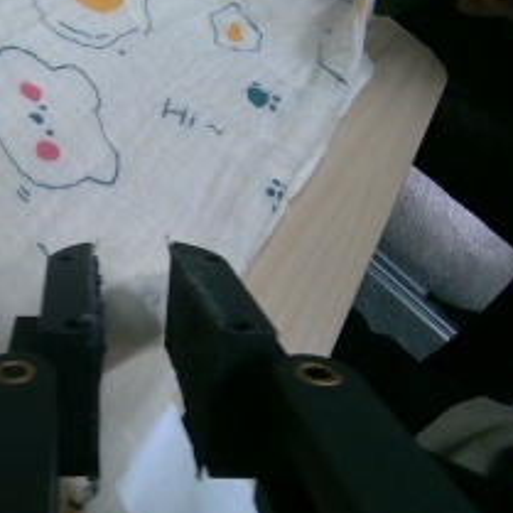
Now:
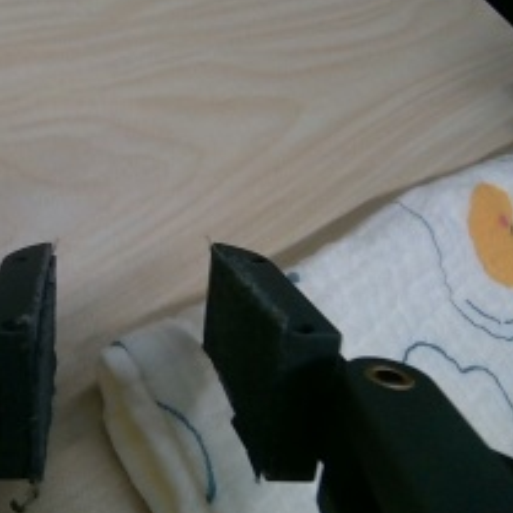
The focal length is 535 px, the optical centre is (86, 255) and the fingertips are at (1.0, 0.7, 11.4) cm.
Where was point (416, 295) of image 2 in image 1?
[7, 13]
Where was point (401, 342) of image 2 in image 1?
out of view
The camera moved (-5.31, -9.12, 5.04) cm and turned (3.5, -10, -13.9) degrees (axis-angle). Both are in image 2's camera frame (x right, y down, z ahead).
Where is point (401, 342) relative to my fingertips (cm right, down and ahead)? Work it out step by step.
Same point in image 1: out of view, so can't triangulate
Depth ≈ 13.9 cm
Right of the camera = (x - centre x) × depth / focal length = (401 - 86) × 13.9 / 535 = 8.2 cm
Down from the camera = (y - centre y) × depth / focal length = (342 - 255) × 13.9 / 535 = 2.3 cm
Offset = (right, down, depth) - fingertips = (8.2, 2.3, 13.9) - (1.0, 0.7, 11.4) = (7.2, 1.6, 2.5) cm
Between the fingers? no
